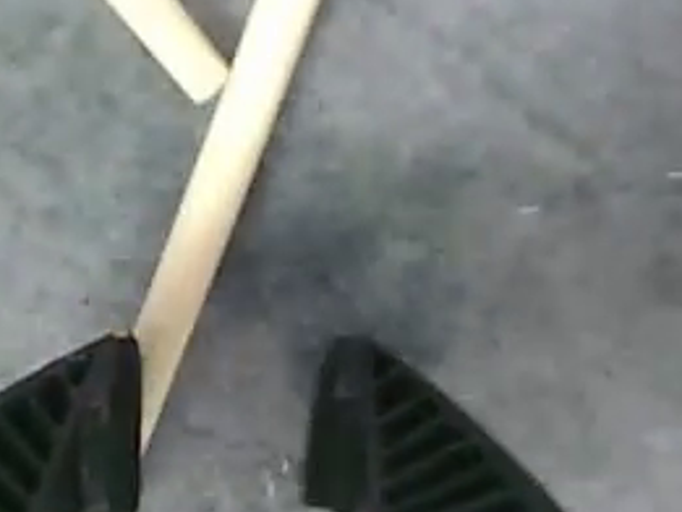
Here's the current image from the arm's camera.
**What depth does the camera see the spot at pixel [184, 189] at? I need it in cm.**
11.6cm

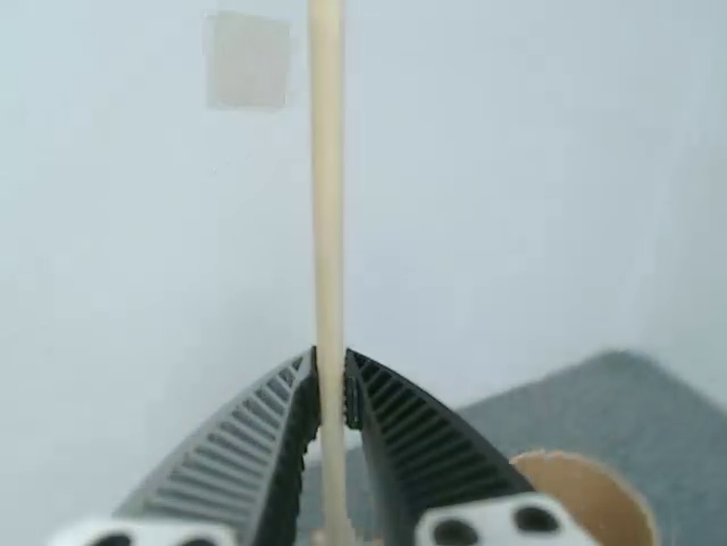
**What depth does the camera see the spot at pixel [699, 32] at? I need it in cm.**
52.6cm

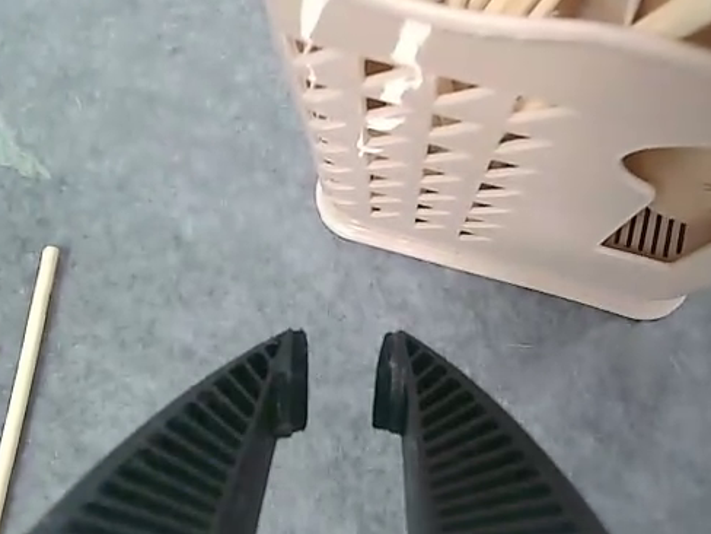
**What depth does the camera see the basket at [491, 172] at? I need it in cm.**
16.1cm

